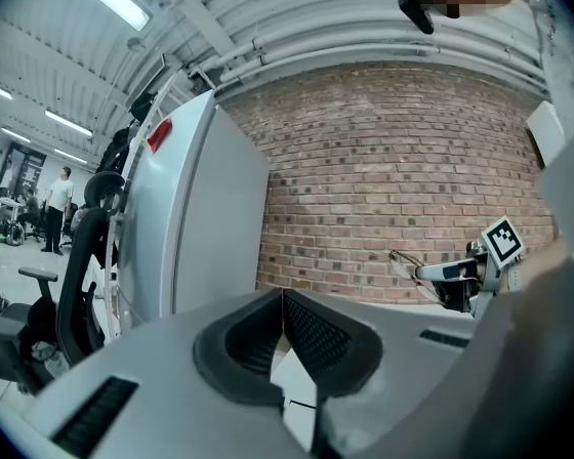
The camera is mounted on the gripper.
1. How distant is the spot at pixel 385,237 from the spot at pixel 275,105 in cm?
I'd say 126.8 centimetres.
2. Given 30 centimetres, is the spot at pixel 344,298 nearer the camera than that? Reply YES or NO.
NO
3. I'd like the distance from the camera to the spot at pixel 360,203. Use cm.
Roughly 75.8 centimetres.
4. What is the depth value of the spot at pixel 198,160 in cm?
42.7 centimetres from the camera.
